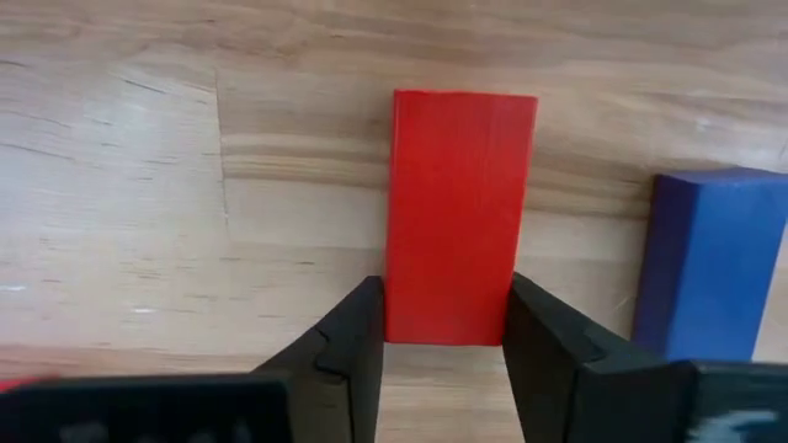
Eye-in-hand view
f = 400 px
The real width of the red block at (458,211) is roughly 3 cm.
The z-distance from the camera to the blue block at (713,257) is 10 cm.
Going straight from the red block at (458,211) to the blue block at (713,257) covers 6 cm.
